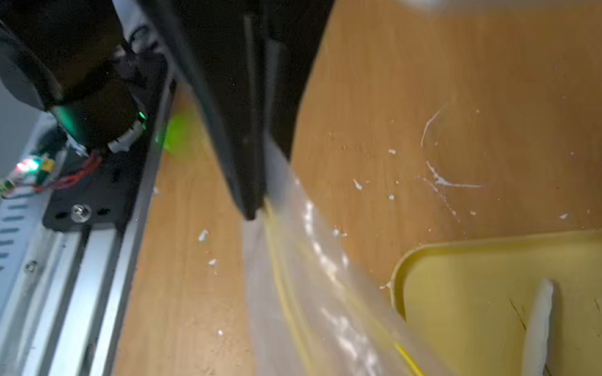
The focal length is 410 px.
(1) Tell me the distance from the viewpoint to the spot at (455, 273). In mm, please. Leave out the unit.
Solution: 293
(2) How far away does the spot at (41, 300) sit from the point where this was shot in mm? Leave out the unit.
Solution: 334
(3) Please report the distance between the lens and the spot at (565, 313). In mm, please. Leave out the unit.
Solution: 267
